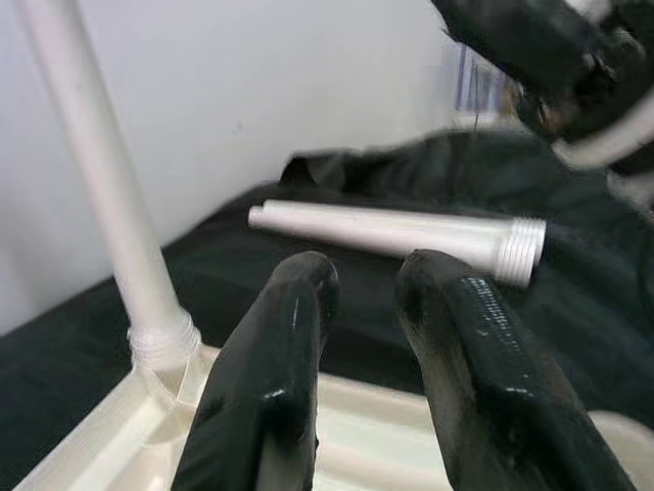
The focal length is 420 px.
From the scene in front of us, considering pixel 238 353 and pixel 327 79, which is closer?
pixel 238 353

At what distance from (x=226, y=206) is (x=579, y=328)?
1.722ft

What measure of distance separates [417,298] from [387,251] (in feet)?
1.514

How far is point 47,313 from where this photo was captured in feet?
1.435

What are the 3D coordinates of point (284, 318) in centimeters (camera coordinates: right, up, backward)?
(-0.7, -1.2, -6.9)

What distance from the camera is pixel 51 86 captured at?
252mm

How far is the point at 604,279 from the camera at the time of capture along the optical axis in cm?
43.6

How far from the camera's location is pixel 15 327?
1.384ft

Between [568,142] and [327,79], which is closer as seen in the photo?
[568,142]

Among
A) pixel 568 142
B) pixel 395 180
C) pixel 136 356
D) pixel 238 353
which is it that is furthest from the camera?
pixel 395 180

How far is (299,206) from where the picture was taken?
61.9 centimetres

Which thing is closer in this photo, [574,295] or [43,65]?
[43,65]

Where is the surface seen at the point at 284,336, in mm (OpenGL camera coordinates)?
(-7, -15, -65)

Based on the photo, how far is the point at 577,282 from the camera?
1.432 ft

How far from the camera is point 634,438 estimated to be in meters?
0.250

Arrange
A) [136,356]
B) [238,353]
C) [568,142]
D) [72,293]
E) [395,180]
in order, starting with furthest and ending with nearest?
[395,180] > [72,293] > [136,356] > [568,142] > [238,353]

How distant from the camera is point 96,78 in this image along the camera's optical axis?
262 mm

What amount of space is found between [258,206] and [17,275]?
0.361 meters

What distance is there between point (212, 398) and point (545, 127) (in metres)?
0.186

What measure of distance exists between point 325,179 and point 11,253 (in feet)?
1.591

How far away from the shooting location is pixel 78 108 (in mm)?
258

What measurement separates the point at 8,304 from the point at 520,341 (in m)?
0.497

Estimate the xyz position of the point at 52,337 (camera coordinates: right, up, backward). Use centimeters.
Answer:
(-27.4, -9.3, -40.8)
